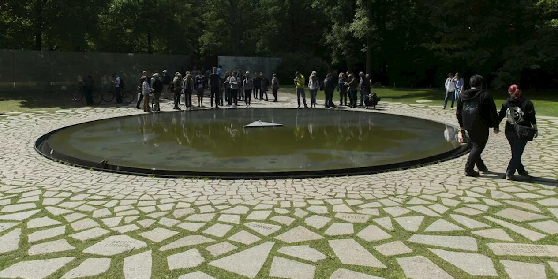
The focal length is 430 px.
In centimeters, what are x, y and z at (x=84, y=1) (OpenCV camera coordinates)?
(-1208, -855, 2701)

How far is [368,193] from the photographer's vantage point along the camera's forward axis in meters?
6.52

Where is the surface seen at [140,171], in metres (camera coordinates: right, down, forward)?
(-2.48, 0.57, 7.77)

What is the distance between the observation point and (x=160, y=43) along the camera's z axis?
45.2 metres

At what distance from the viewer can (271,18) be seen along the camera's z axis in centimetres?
5193

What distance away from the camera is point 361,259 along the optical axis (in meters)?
4.30

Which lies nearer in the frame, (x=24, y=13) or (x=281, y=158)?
(x=281, y=158)

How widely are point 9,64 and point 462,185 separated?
25.0 m

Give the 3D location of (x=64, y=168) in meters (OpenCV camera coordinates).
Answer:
(-4.09, 0.55, 8.29)

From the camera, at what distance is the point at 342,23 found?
138 feet

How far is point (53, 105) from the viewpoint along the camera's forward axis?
20.8 m

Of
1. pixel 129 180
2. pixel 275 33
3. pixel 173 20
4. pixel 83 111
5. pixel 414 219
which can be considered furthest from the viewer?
pixel 275 33

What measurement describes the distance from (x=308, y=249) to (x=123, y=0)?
37559 millimetres

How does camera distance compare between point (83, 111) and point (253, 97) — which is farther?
point (253, 97)

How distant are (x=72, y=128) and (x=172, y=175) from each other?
8089 millimetres

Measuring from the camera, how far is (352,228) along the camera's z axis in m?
5.08

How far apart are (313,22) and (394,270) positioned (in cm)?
4746

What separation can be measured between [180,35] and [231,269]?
41.5 metres

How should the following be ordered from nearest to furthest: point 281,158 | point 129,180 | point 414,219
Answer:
point 414,219, point 129,180, point 281,158

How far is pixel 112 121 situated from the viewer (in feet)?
51.5

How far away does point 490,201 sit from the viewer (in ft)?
20.0

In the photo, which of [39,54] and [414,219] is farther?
[39,54]

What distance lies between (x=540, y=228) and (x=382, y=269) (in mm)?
2317
